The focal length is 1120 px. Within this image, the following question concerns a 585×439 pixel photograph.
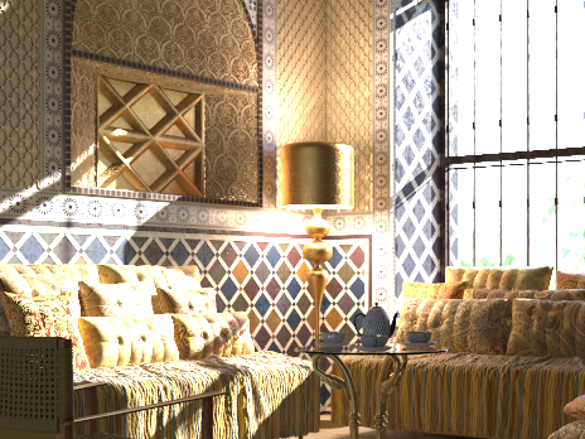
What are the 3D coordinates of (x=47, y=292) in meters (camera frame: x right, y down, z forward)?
(-1.87, 0.56, 8.71)

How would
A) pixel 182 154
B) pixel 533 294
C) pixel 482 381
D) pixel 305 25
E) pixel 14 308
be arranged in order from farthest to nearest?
pixel 305 25 > pixel 182 154 > pixel 533 294 > pixel 482 381 > pixel 14 308

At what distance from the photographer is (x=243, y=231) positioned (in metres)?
11.1

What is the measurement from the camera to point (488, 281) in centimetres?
1050

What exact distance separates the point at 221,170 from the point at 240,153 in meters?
0.27

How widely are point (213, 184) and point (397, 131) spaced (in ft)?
6.76

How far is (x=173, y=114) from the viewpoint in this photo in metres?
10.8

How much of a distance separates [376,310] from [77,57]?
3641mm

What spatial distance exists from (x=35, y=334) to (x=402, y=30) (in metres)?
5.51

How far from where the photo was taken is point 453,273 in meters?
10.8

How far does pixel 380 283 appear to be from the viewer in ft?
38.2

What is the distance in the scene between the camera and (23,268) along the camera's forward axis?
29.1 ft

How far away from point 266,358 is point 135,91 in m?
2.76

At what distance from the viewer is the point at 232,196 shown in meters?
11.2

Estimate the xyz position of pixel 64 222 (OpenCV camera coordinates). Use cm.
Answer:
(-188, 3, 946)

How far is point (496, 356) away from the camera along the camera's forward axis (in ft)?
31.9

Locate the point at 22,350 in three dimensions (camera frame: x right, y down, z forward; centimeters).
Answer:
(-120, 58, 505)

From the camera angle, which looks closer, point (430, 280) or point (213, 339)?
point (213, 339)

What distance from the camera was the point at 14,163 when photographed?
910 cm

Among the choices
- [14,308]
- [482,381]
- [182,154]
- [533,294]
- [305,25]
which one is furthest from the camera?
[305,25]

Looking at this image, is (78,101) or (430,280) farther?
(430,280)

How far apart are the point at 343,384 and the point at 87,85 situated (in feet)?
12.5

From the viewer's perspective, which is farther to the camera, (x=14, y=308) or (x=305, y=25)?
(x=305, y=25)
